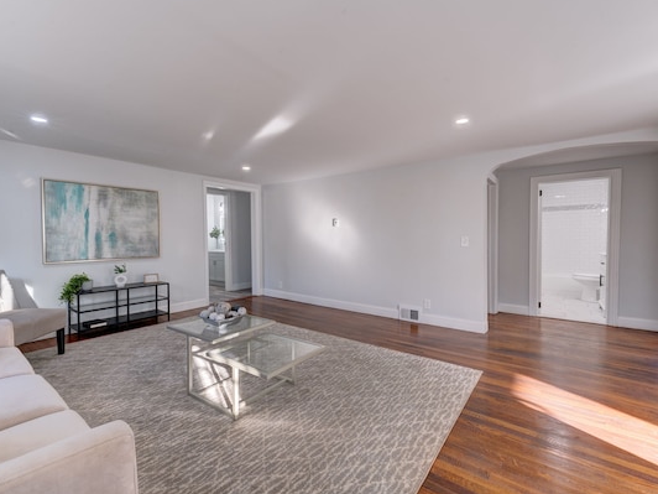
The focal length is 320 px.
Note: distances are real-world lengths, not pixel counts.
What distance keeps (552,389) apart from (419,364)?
40.3 inches

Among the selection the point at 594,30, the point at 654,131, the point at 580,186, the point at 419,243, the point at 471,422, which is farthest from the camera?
the point at 580,186

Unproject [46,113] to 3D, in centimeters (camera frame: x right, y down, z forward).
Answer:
(-237, -112, 261)

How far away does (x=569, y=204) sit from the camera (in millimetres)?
6707

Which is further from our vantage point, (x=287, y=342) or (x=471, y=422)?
(x=287, y=342)

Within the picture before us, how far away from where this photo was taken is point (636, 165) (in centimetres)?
418

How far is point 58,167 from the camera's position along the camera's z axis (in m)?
3.78

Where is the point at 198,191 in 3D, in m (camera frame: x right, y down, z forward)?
(-2.16, -0.92, 5.22)

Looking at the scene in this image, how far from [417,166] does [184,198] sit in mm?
3589

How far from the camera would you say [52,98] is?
233 cm

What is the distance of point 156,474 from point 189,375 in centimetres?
83

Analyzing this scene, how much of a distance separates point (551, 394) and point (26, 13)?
3986 mm

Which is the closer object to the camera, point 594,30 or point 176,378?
point 594,30

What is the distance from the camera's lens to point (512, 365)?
305 centimetres

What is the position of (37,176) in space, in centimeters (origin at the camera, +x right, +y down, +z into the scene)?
(-339, -82, 363)

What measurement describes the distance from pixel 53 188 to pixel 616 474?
554 centimetres

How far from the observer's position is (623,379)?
2.78 meters

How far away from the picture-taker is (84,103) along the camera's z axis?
2420 millimetres

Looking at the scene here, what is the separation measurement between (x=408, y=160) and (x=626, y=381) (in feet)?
10.2

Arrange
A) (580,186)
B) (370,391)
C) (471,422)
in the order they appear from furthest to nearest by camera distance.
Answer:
(580,186) > (370,391) > (471,422)

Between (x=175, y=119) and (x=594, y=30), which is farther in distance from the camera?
(x=175, y=119)

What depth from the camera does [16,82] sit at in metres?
2.08

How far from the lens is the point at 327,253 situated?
18.0 ft
